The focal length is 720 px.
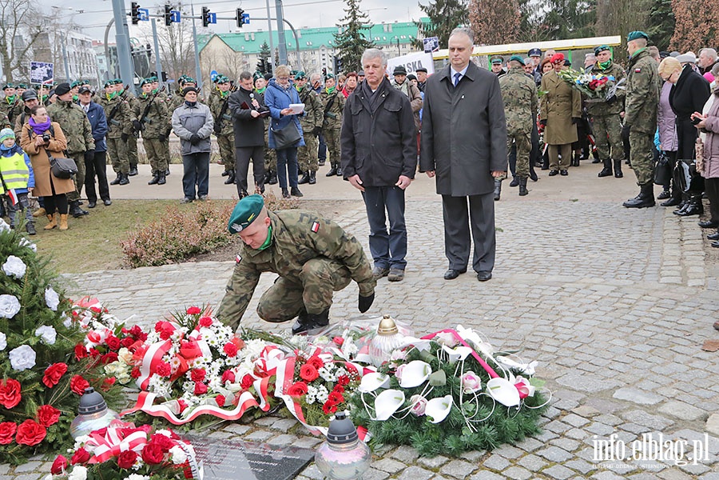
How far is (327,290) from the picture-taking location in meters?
5.03

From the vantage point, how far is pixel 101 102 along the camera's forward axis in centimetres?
1617

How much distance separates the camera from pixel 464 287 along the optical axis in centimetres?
680

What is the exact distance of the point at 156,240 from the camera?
9047 mm

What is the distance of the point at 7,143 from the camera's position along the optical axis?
10.3 m

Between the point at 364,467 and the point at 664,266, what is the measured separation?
4.80m

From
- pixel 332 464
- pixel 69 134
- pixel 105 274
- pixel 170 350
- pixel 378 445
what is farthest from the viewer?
pixel 69 134

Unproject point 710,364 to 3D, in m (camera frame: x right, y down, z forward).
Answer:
(2.25, 0.80, 4.60)

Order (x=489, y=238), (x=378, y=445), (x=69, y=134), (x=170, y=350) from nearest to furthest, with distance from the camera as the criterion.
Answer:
(x=378, y=445)
(x=170, y=350)
(x=489, y=238)
(x=69, y=134)

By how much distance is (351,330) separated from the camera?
4.96 metres

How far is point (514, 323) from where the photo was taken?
5.68 metres

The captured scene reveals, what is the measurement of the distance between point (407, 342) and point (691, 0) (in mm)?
36280

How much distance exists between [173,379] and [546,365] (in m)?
2.43

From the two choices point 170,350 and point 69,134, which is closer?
point 170,350

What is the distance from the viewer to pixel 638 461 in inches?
137

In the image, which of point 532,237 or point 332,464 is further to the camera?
point 532,237

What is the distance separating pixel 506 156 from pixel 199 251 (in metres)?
4.33

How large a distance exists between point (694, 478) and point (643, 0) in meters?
40.8

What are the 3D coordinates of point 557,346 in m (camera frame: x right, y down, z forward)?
(1.41, 0.76, 5.11)

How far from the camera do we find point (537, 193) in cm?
1191

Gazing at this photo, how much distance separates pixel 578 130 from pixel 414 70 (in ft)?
13.4

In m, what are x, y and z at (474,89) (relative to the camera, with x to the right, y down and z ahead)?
(1.09, -1.42, 6.75)
